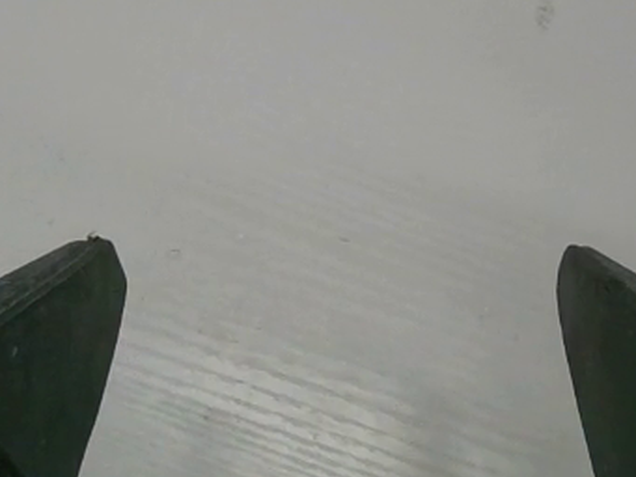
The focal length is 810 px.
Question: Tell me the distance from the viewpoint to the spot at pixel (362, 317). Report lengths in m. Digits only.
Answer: 0.243

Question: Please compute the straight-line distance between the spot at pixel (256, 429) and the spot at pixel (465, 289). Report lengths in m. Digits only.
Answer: 0.073

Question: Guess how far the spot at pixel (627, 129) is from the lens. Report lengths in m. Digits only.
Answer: 0.265

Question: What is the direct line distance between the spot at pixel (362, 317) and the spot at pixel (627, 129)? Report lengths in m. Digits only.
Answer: 0.111

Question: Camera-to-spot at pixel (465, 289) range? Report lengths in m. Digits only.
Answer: 0.245

